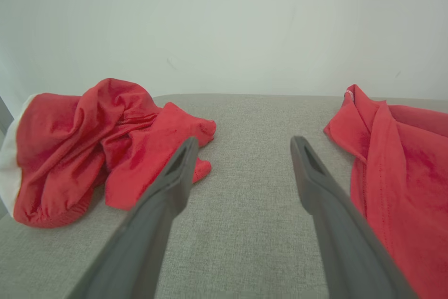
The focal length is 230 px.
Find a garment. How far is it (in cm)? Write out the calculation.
Pixel: (85, 140)
Edges: (90, 89), (118, 208)
Size in pixels = sqrt((118 - 90)^2 + (208 - 89)^2) = 122 px
Actual size ≈ 11.8 cm
Depth = focal length * actual size / size in pixels = 230 * 11.8 / 122 = 22.2 cm
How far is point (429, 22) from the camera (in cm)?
49.5
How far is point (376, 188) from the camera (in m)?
0.21
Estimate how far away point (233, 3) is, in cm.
52.2
